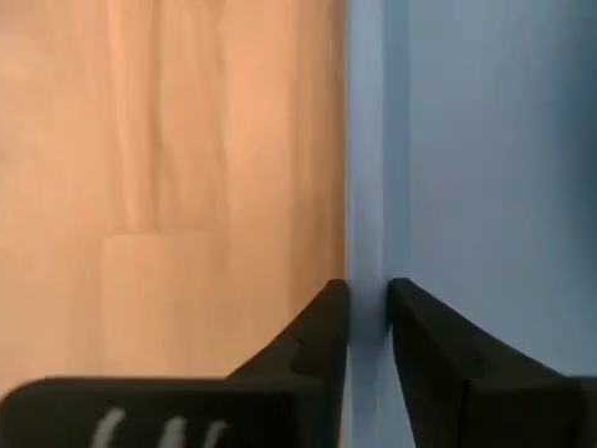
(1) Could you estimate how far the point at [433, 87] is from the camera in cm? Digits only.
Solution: 15.5
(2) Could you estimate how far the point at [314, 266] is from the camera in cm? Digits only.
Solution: 15.5
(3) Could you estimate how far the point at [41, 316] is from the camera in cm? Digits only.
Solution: 17.5
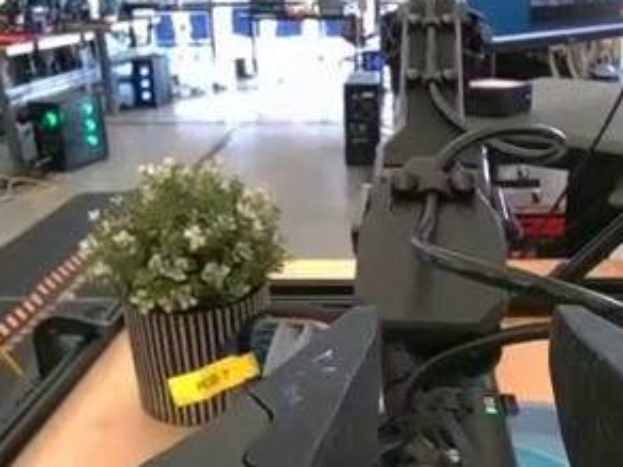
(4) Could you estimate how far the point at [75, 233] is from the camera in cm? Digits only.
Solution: 344.2
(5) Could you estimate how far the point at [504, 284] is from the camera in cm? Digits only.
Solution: 25.7
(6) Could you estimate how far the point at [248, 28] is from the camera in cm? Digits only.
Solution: 534.5
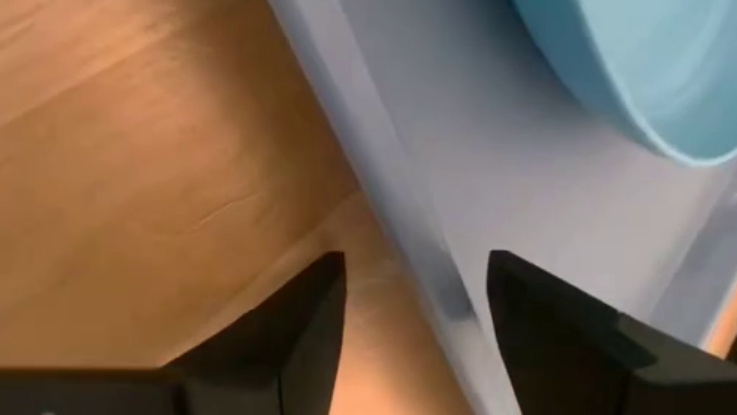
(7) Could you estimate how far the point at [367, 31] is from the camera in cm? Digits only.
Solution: 10.4
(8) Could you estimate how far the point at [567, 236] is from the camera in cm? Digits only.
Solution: 17.0
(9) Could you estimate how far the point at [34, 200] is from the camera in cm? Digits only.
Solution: 7.5
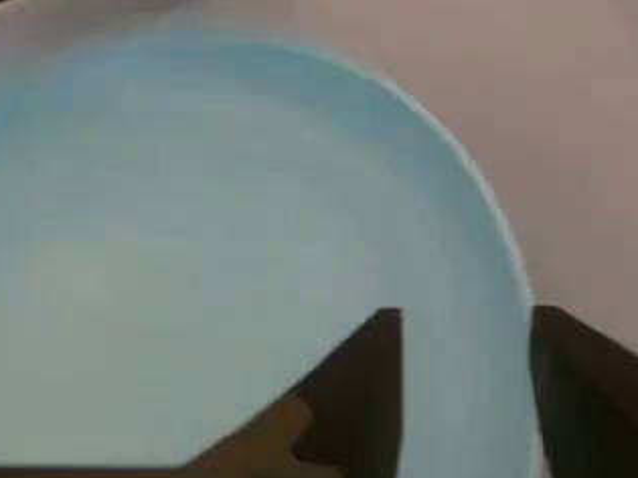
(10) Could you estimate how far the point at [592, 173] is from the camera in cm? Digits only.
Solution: 20.3
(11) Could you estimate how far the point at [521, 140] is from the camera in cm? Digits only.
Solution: 21.7
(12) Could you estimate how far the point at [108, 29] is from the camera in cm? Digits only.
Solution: 32.2
